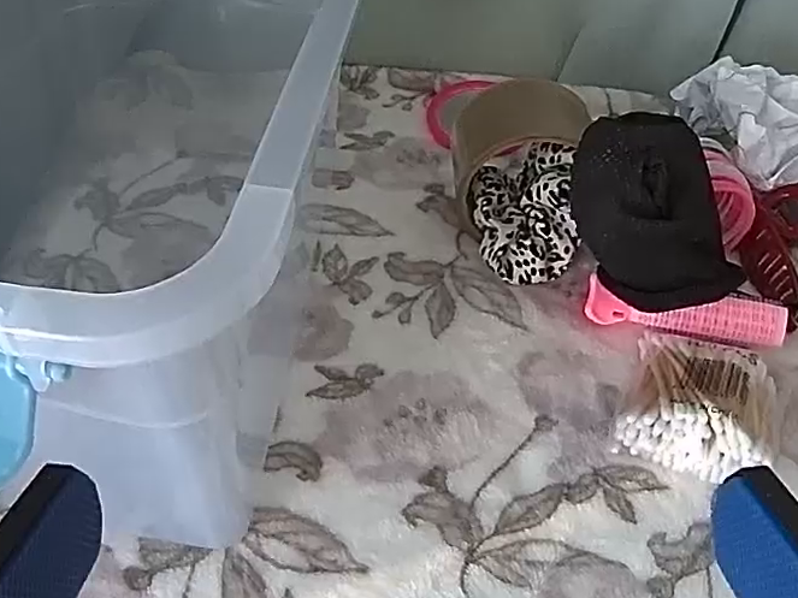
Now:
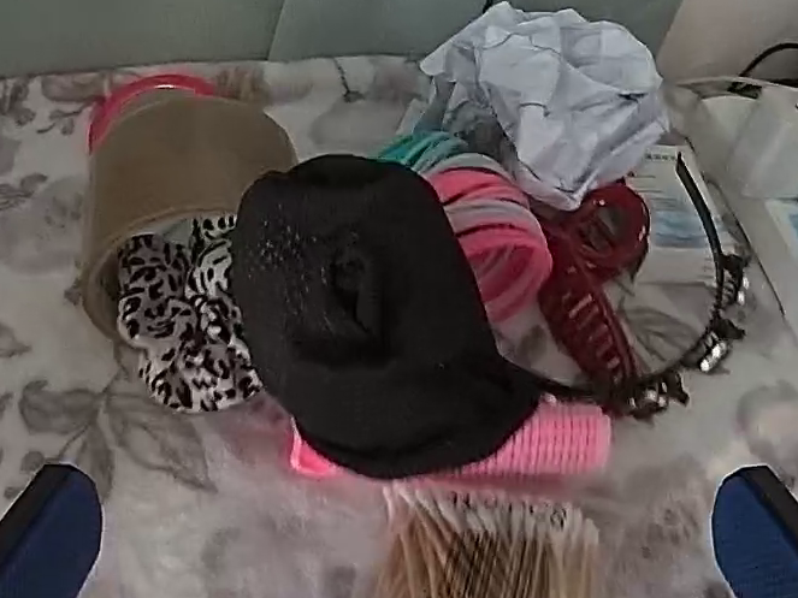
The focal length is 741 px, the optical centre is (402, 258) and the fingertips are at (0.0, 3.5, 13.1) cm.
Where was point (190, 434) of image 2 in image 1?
[510, 296]
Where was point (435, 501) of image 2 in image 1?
[675, 343]
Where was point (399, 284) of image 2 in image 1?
[679, 184]
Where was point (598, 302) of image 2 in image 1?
[778, 256]
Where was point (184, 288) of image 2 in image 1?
[520, 199]
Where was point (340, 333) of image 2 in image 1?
[646, 205]
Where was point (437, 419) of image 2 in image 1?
[691, 272]
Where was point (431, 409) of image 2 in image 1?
[689, 264]
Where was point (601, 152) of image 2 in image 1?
[788, 155]
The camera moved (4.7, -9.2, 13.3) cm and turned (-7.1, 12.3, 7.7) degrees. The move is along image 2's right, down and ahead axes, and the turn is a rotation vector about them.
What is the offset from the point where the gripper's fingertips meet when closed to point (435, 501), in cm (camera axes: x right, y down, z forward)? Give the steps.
Same point in image 1: (675, 343)
Lens distortion: small
Without the rotation = (675, 343) rotated by (7.1, -12.3, -7.7) degrees = (507, 224)
Disparity in y = 224 - 501 = -277 px
Pixels from centre = 224 - 258 = -34 px
Depth = (focal length * move down - pixels from centre * move ahead) / disparity = (741 * (-9.2) - (-34) * 13.3) / (-277) = (-6817.2 - (-452.2)) / (-277) = -6365 / (-277) = 23.0 cm
Right of the camera ~ 1.1 cm
Down from the camera ~ 7.8 cm
From the fingertips = (right, down, depth) - fingertips = (1.1, 7.8, 23.0) - (0.0, 3.5, 13.1) = (1.1, 4.3, 9.9) cm
Between the fingers? no
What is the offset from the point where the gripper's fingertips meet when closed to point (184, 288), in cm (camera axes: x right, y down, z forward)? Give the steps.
Same point in image 1: (520, 199)
Lens distortion: small
Without the rotation = (520, 199) rotated by (7.1, -12.3, -7.7) degrees = (346, 101)
Disparity in y = 101 - 288 = -187 px
Pixels from centre = 101 - 258 = -157 px
Depth = (focal length * move down - pixels from centre * move ahead) / disparity = (741 * (-9.2) - (-157) * 13.3) / (-187) = (-6817.2 - (-2088.1)) / (-187) = -4729.1 / (-187) = 25.3 cm
Right of the camera ~ -7.7 cm
Down from the camera ~ 1.0 cm
From the fingertips = (right, down, depth) - fingertips = (-7.7, 1.0, 25.3) - (0.0, 3.5, 13.1) = (-7.7, -2.5, 12.2) cm
Between the fingers? no
